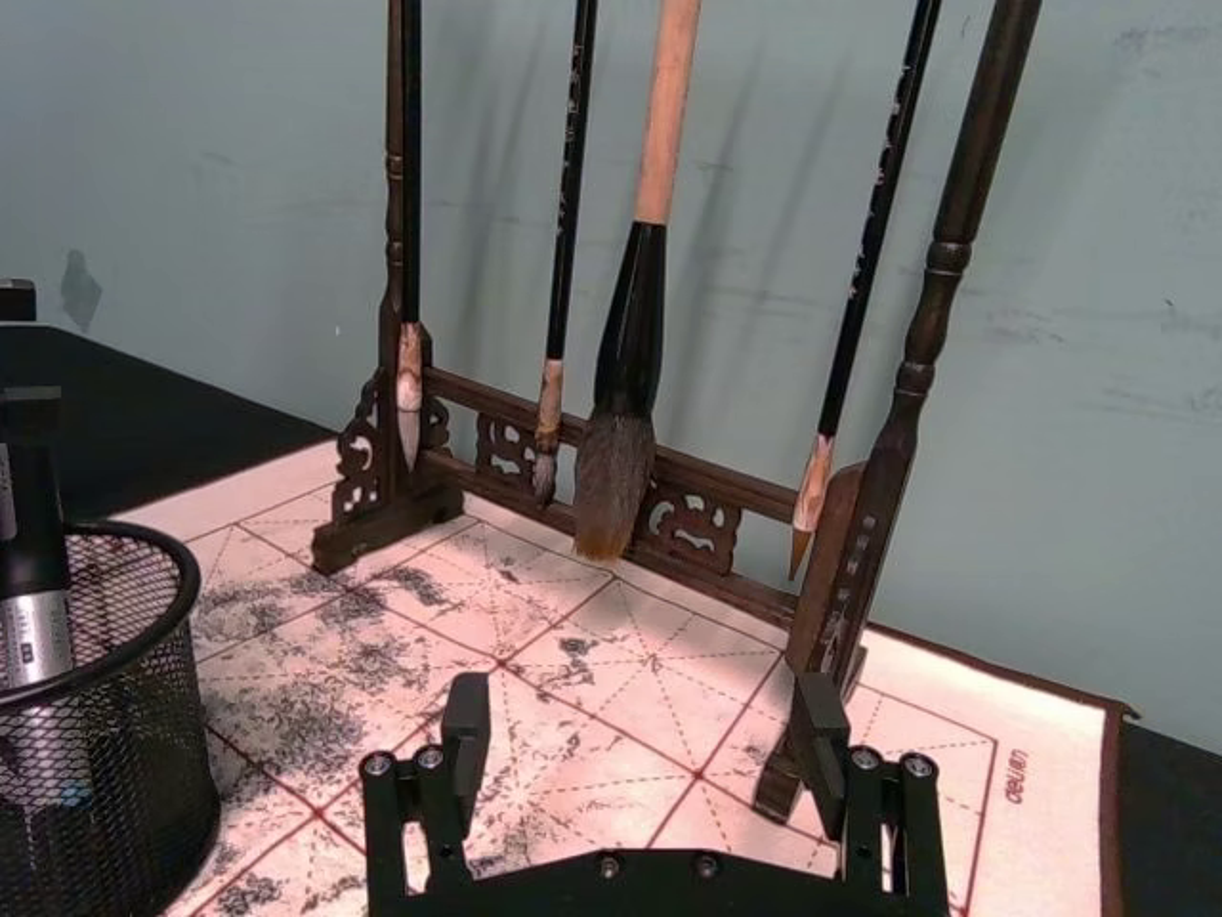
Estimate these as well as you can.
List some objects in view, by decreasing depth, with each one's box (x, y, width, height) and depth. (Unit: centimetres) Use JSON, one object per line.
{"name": "calligraphy brush", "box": [395, 0, 29, 472], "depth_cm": 37.6}
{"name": "calligraphy brush", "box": [533, 0, 65, 506], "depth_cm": 34.1}
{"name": "white calligraphy practice mat", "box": [126, 445, 999, 472], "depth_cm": 33.2}
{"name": "wooden brush stand", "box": [313, 0, 726, 821], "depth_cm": 32.7}
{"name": "calligraphy brush", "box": [575, 0, 126, 560], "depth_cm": 30.5}
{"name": "calligraphy brush", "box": [789, 0, 152, 579], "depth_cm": 28.0}
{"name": "calligraphy brush", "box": [813, 0, 228, 690], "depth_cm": 21.9}
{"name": "black mesh pen holder", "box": [0, 522, 220, 395], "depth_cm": 20.5}

